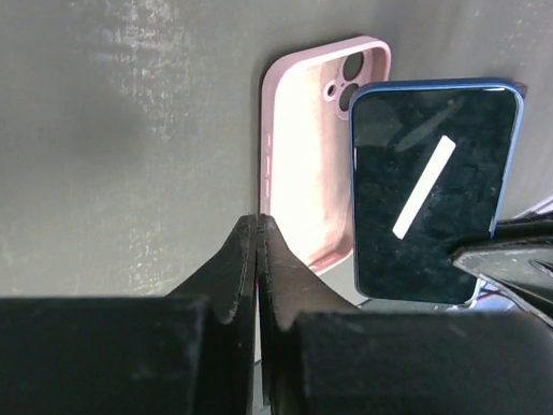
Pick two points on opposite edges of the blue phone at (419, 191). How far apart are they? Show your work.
Real span ≈ 6.9 cm
Opposite edges: (352, 191), (503, 191)
Span in pixels = 503 - 352 = 151 px
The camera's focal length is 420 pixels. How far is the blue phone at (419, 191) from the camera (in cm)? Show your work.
Distance from the camera = focal length · real span / span in pixels = 420 · 6.9 / 151 = 19.2 cm
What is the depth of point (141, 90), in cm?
15.4
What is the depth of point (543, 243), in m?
0.21
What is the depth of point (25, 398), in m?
0.03
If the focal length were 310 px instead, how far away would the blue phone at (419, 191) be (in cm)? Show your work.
Distance from the camera = focal length · real span / span in pixels = 310 · 6.9 / 151 = 14.2 cm
